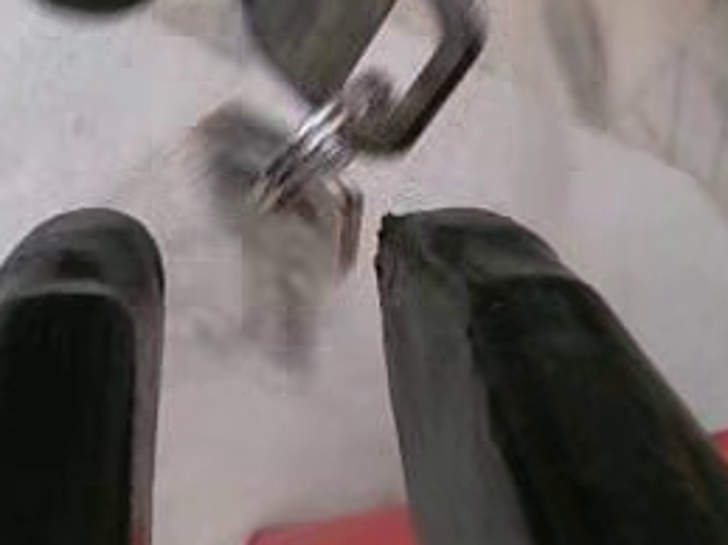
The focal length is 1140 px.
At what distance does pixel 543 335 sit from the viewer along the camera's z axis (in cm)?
7.4

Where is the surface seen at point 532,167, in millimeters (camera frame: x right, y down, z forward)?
(147, -93, 1027)

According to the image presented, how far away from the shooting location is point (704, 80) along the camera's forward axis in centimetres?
112.9

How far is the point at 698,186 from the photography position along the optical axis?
3.535 feet

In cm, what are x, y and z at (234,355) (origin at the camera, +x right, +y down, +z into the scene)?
(-10.1, 6.4, 86.9)

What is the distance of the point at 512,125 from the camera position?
1.038m

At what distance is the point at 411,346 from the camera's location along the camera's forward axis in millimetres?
93

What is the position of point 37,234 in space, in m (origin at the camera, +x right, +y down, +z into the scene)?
(-0.029, -0.003, 0.098)

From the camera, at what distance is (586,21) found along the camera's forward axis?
1.110 metres

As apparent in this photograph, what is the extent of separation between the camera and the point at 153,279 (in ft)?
0.306

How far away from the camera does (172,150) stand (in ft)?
3.004

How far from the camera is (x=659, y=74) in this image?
111.4 centimetres
